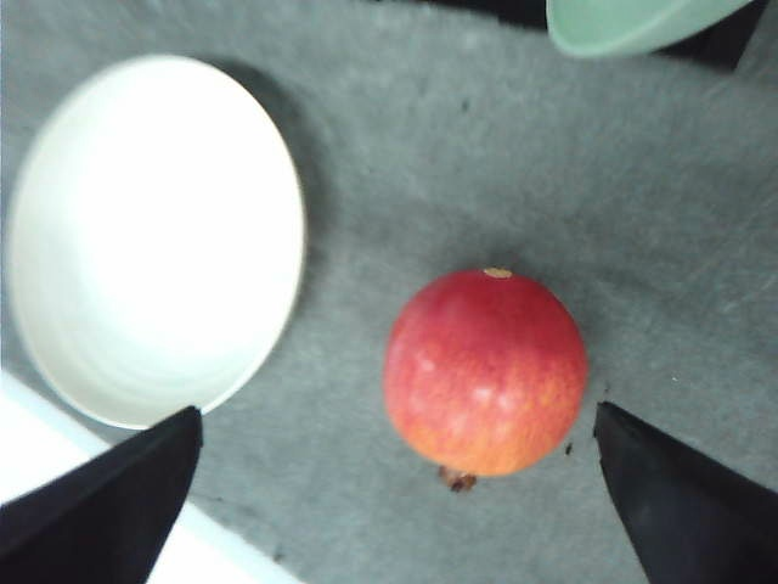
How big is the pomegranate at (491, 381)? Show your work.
Actual size ≈ 7.7 cm
Endpoints: (411, 298), (555, 446)
Apparent size = √((555 − 411)² + (446 − 298)²) = 206 px
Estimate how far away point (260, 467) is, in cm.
29.9
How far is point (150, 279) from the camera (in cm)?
32.2
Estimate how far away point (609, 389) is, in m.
0.240
